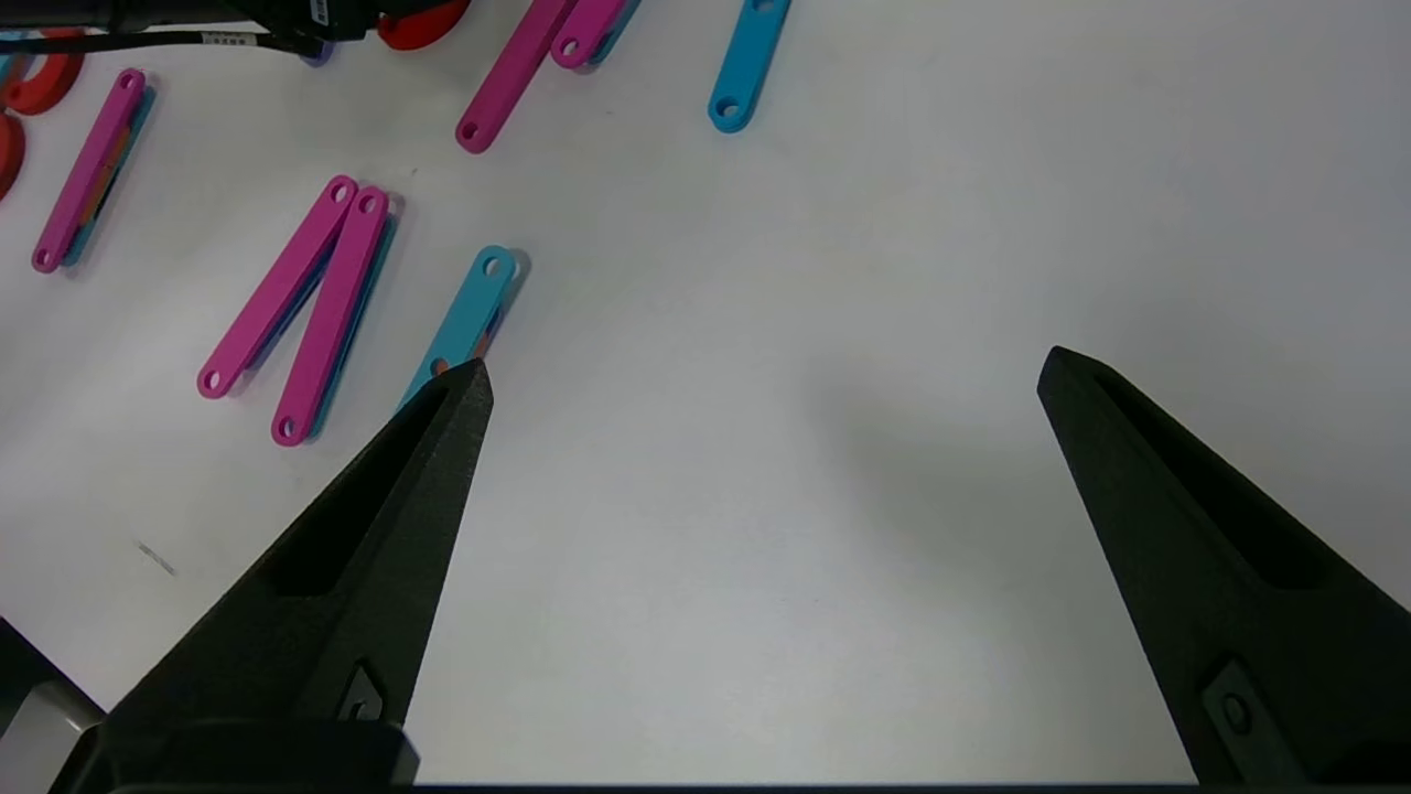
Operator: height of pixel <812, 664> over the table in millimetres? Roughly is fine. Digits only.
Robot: 0
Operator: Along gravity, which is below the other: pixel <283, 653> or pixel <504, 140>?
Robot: pixel <504, 140>
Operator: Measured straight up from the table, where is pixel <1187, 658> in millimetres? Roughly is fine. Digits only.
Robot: 166
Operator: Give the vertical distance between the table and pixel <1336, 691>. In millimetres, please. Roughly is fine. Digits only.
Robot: 186
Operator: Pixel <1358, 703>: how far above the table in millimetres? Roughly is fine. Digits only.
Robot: 185
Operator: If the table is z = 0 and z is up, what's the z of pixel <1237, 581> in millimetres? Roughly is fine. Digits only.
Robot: 177
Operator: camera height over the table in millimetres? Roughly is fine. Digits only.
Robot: 268
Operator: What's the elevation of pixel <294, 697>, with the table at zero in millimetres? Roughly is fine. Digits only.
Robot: 212
